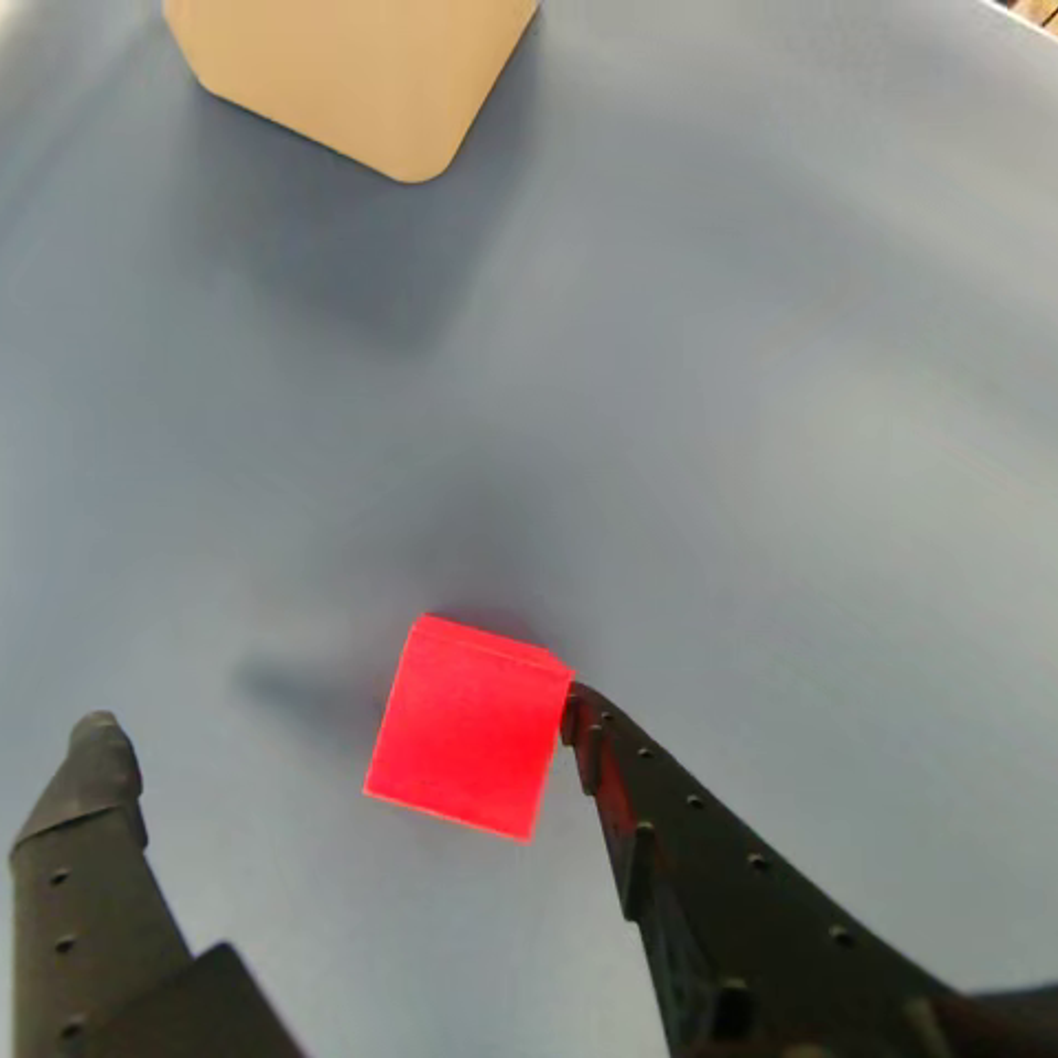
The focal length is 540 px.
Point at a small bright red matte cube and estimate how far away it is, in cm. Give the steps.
Position in the image: (474, 704)
Opposite edges: (390, 703), (552, 750)
Apparent size = √((552 − 390)² + (750 − 703)²) = 169 px
Physical size ≈ 3.6 cm
Depth = focal length × physical size ÷ apparent size = 540 × 3.6 ÷ 169 = 11.5 cm
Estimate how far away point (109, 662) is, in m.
0.15
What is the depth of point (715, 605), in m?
0.15
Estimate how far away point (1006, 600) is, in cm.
15.2
